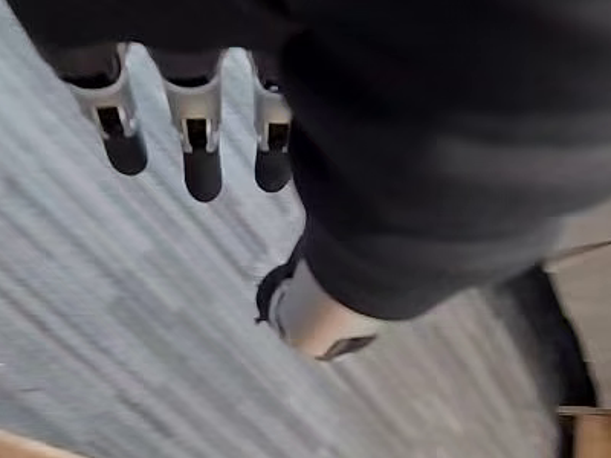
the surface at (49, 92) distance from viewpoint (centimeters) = 69.1
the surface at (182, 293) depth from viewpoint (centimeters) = 76.6
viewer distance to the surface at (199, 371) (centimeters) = 76.2
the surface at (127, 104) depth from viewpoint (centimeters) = 14.1
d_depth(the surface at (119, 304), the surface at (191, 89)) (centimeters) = 54.7
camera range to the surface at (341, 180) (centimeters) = 7.2
